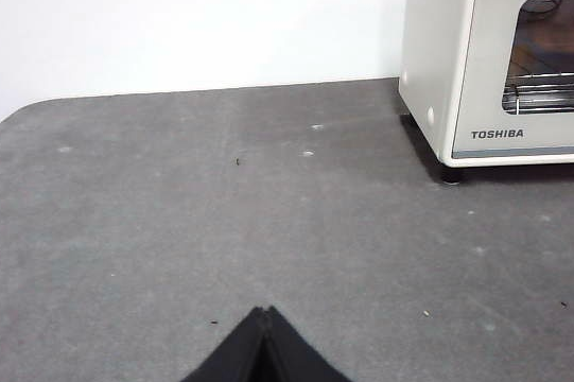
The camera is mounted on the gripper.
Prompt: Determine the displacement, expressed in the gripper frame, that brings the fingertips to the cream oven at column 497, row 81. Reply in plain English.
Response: I can touch the cream oven at column 497, row 81 with my fingertips by moving 7.0 inches to the right, 1.8 inches up and 11.1 inches forward.

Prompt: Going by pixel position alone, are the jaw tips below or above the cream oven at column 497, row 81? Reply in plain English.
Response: In the image, the jaw tips are below the cream oven at column 497, row 81.

